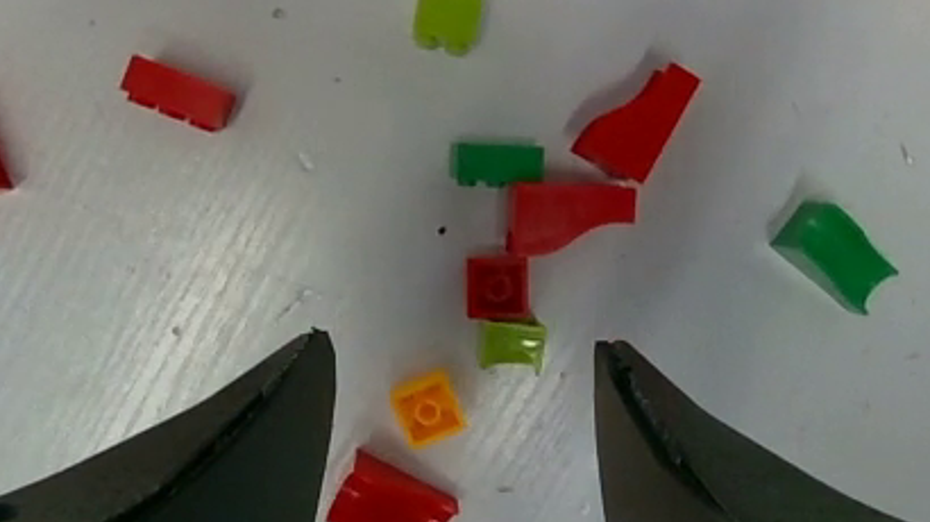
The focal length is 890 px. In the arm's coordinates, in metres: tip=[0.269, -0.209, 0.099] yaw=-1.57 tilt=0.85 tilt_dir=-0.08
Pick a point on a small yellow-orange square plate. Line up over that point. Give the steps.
Small yellow-orange square plate: pixel (427, 407)
Spot straight below the gripper: (447, 302)
Gap right in the picture ≈ -0.006 m
Gap up in the picture ≈ -0.027 m
Picture right, in the arm's axes = (cos(yaw), sin(yaw)) = (cos(-1.57), sin(-1.57)) = (0.001, -1.000)
Picture up, in the arm's axes = (-sin(yaw), cos(yaw)) = (1.000, 0.001)
Move = gap right × picture right + gap up × picture up = -0.006 × (0.001, -1.000) + (-0.027) × (1.000, 0.001) = (-0.027, 0.006) m
Goal = tip + move = (0.269, -0.209) + (-0.027, 0.006) = (0.242, -0.203) m
Length of the move = √((-0.027)² + 0.006²) = 0.028 m
Already lined up (within 0.02 m)? 0.028 ≥ 0.02, so no
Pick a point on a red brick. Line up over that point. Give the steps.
Red brick: pixel (391, 504)
Spot straight below the gripper: (447, 302)
Gap right in the picture ≈ -0.015 m
Gap up in the picture ≈ -0.053 m
Picture right, in the arm's axes = (cos(yaw), sin(yaw)) = (cos(-1.57), sin(-1.57)) = (0.001, -1.000)
Picture up, in the arm's axes = (-sin(yaw), cos(yaw)) = (1.000, 0.001)
Move = gap right × picture right + gap up × picture up = -0.015 × (0.001, -1.000) + (-0.053) × (1.000, 0.001) = (-0.053, 0.015) m
Goal = tip + move = (0.269, -0.209) + (-0.053, 0.015) = (0.216, -0.194) m
Length of the move = √((-0.053)² + 0.015²) = 0.055 m
Already lined up (within 0.02 m)? 0.055 ≥ 0.02, so no
